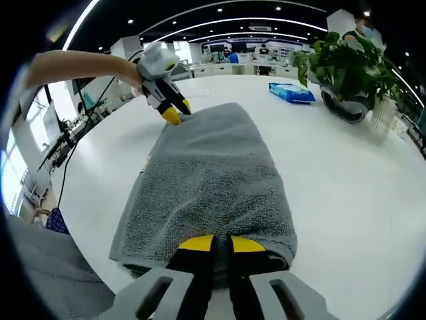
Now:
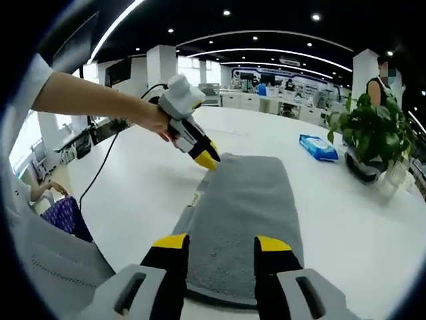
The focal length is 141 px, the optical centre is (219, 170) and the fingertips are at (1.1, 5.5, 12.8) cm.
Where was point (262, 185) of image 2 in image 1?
[221, 127]
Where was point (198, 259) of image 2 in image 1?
[148, 225]
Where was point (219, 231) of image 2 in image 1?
[170, 187]
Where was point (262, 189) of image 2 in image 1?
[221, 131]
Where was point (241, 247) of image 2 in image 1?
[192, 198]
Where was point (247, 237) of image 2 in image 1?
[200, 185]
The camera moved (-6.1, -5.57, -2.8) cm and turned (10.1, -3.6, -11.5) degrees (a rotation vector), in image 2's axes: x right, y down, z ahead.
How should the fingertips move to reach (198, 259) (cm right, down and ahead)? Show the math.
Match in image 1: (148, 225)
Lens distortion: too large to triangulate
Depth by eye ≈ 16.6 cm
Right of the camera ≈ -2.8 cm
Down from the camera ≈ 12.3 cm
From the fingertips = (right, down, depth) − fingertips = (-2.8, 12.3, 16.6) − (1.1, 5.5, 12.8) = (-3.9, 6.8, 3.8) cm
Between the fingers? no
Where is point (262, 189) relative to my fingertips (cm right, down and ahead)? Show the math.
Match in image 1: (221, 131)
Lens distortion: small
Corrected for the turn = (221, 131) rotated by (-10.1, 3.6, 11.5) degrees = (235, 159)
Disparity in y = 159 − 189 = -30 px
Pixels from centre = 159 − 170 = -11 px
Depth = (focal length × move down − pixels from centre × move ahead) ÷ disparity = (141 × (-5.57) − (-11) × (-2.8)) ÷ (-30) = (-785.37 − 30.8) ÷ (-30) = -816.17 ÷ (-30) = 27.2 cm
Right of the camera ≈ 8.7 cm
Down from the camera ≈ 3.9 cm
From the fingertips = (right, down, depth) − fingertips = (8.7, 3.9, 27.2) − (1.1, 5.5, 12.8) = (7.6, -1.6, 14.4) cm
Between the fingers? no
